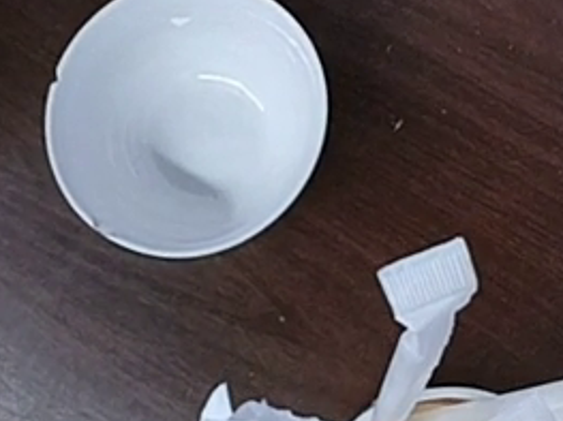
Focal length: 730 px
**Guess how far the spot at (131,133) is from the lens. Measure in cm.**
about 32.8 centimetres

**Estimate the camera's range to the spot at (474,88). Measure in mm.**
about 339 millimetres

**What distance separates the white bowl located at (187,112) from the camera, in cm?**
about 33.6 centimetres

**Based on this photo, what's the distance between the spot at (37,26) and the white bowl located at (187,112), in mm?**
about 104 millimetres

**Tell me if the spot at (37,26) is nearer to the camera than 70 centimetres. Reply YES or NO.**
YES

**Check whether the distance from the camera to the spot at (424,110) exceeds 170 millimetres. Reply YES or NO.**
YES

